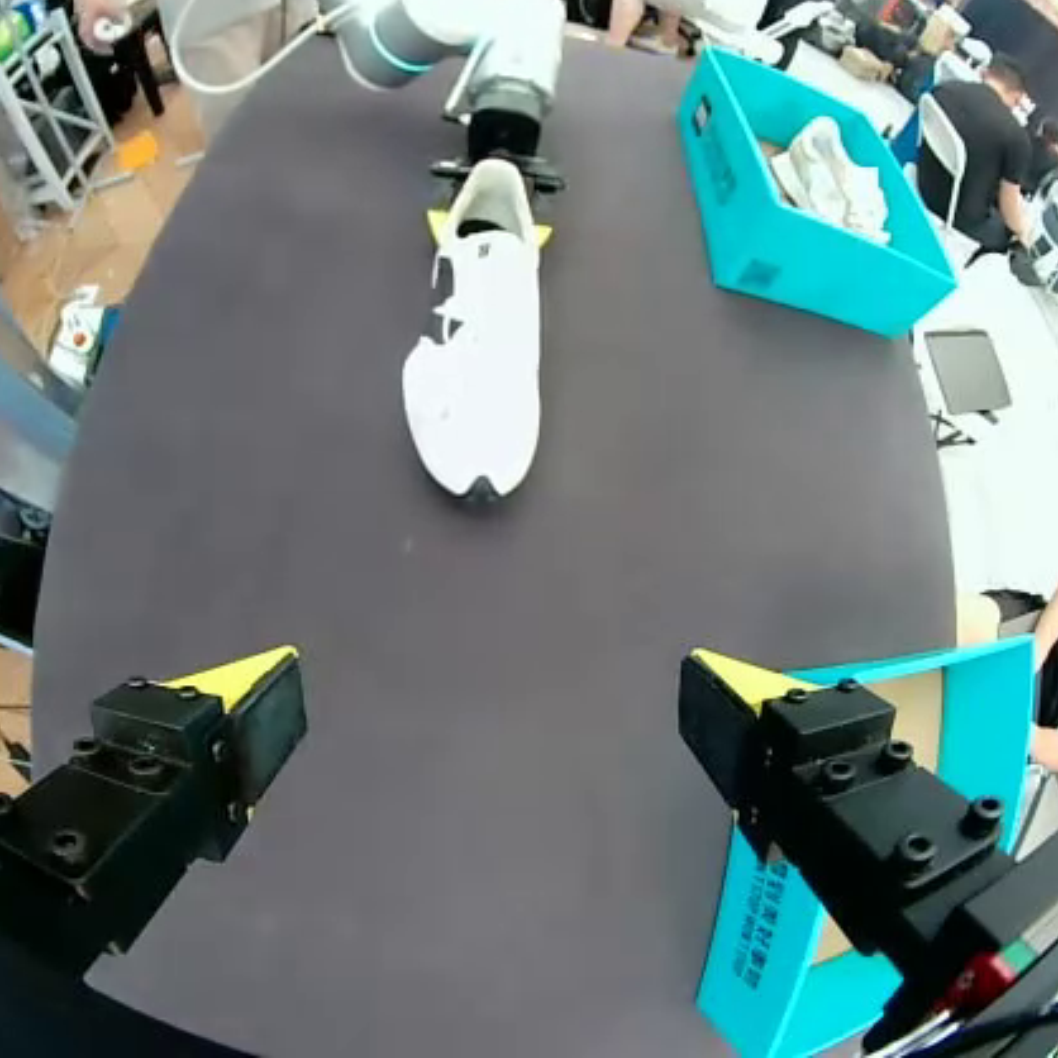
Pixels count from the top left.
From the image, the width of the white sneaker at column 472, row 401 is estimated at 8.8 cm.
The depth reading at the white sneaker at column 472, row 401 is 38.2 cm.
